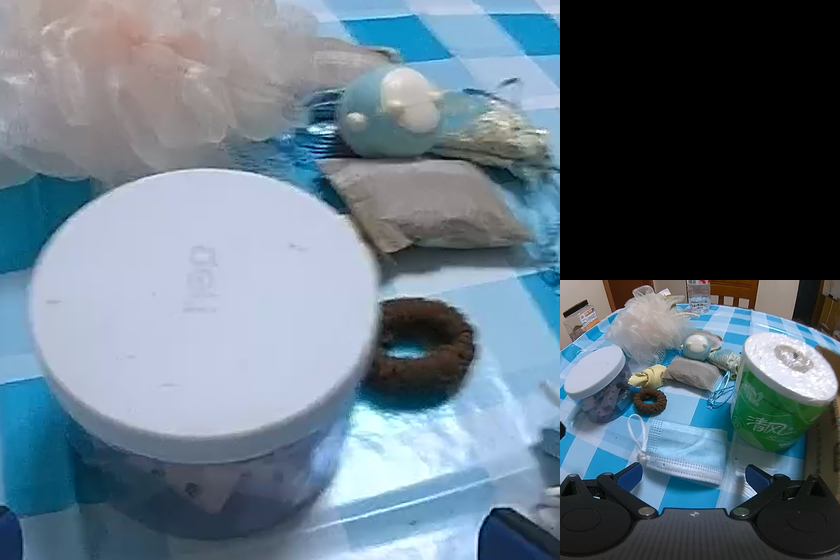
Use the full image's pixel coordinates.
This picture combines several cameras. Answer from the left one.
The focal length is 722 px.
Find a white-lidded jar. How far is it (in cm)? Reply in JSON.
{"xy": [199, 342], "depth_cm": 18.8}
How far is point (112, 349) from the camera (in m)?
0.186
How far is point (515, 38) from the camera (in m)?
0.426
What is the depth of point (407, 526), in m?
0.232
